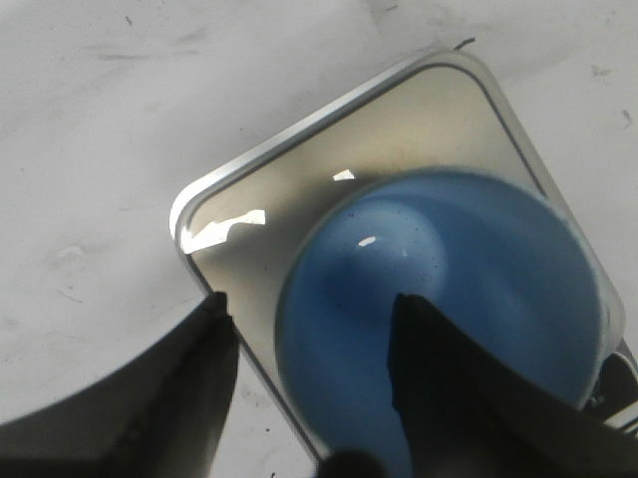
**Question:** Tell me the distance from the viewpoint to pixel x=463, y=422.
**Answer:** About 85 mm.

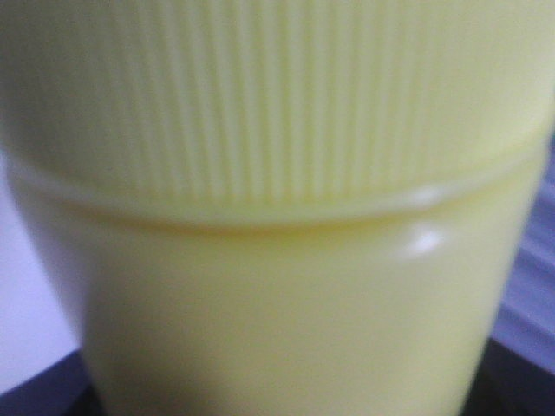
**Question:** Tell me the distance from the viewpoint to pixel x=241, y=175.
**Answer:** About 54 mm.

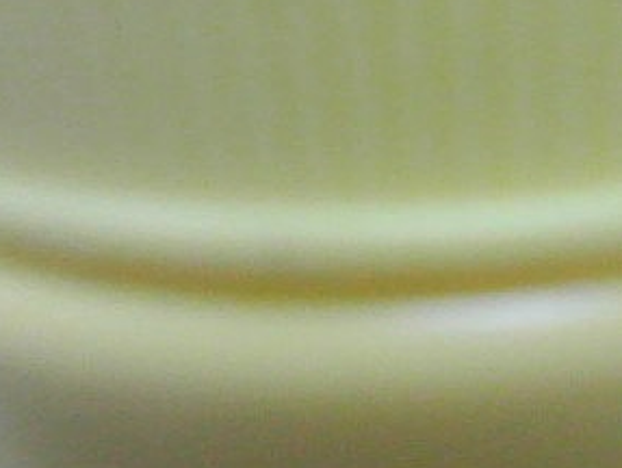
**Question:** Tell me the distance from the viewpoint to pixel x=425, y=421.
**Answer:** About 48 mm.

